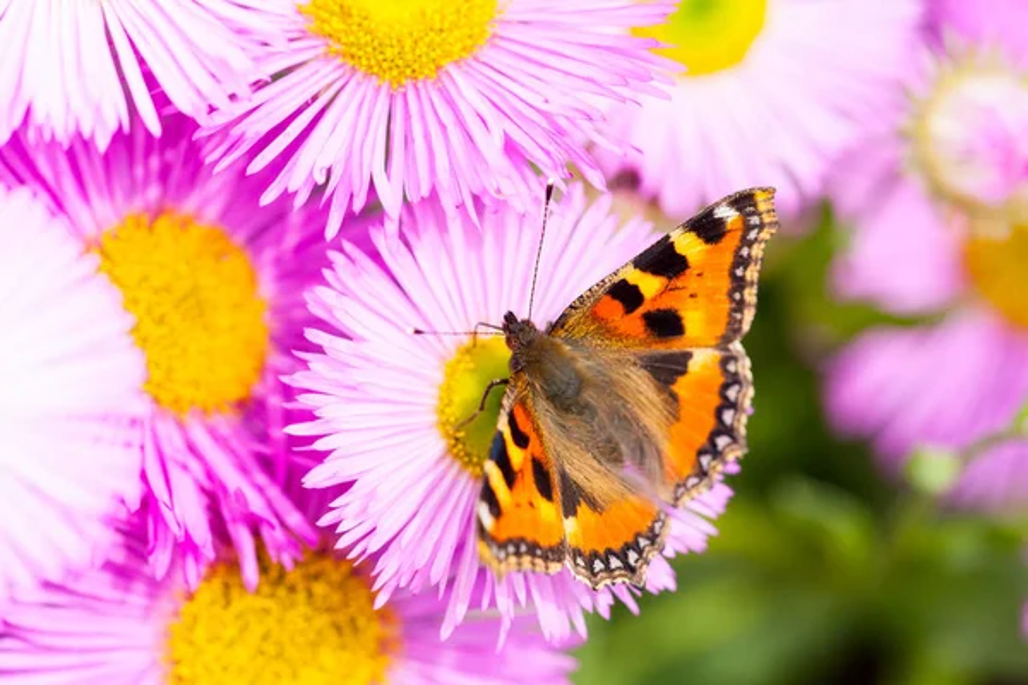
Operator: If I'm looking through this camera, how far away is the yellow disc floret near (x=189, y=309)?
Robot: roughly 7.3 in
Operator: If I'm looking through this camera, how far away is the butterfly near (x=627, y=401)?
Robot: roughly 7.3 in
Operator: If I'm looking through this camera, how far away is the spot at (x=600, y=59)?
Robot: roughly 7.3 in
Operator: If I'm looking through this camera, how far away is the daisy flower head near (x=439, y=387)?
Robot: roughly 7.3 in
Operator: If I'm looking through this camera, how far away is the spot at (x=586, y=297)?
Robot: roughly 7.3 in
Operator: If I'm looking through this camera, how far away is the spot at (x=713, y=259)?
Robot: roughly 7.0 in
